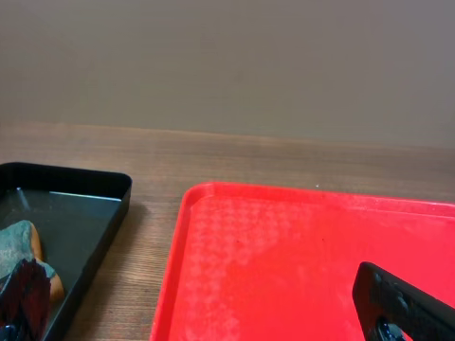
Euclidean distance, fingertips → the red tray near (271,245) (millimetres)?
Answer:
Distance is 270 millimetres.
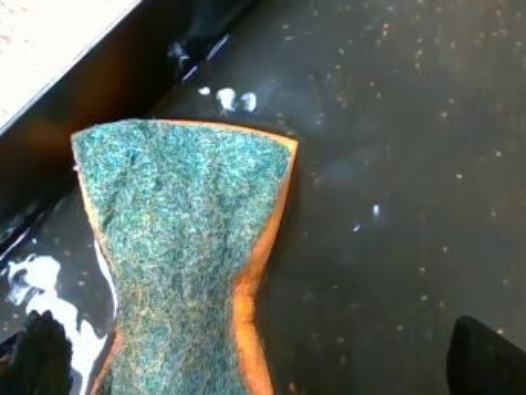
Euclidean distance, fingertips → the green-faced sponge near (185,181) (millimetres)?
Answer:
Distance is 36 millimetres.
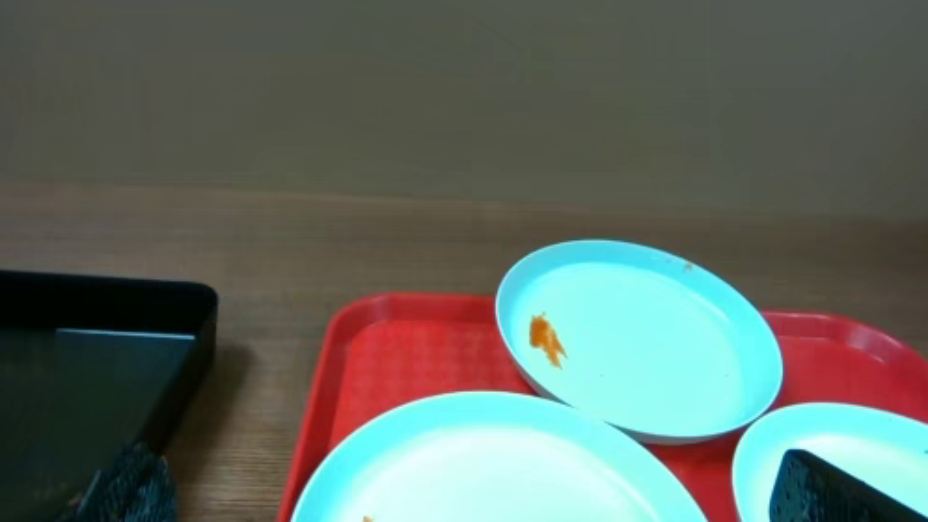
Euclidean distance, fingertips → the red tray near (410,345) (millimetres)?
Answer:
Distance is 307 millimetres.
